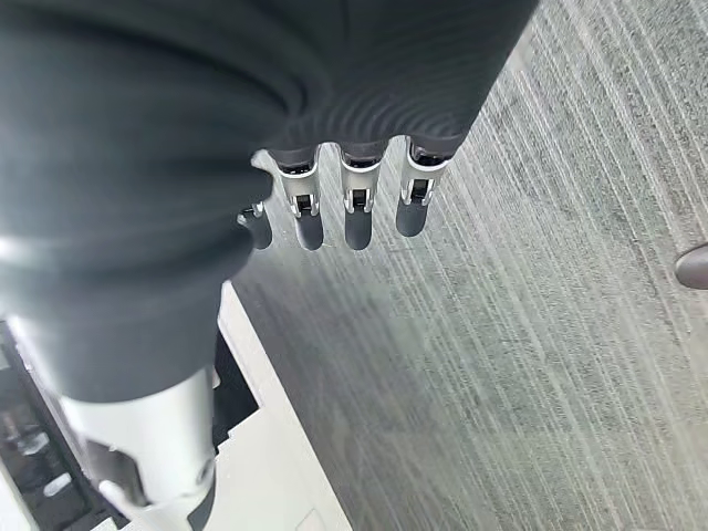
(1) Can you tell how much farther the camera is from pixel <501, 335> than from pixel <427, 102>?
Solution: Approx. 668 mm.
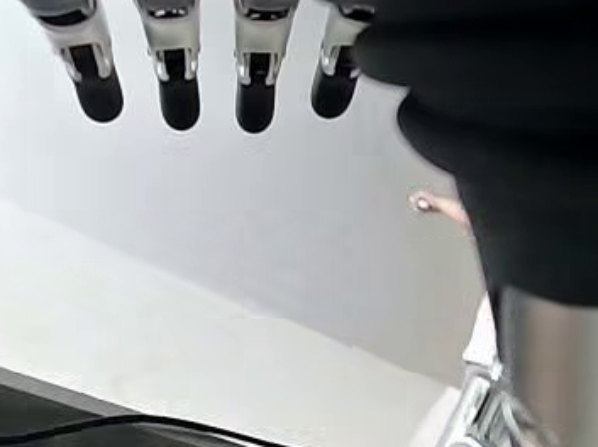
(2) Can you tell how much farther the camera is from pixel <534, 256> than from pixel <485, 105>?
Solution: Approx. 26 mm.
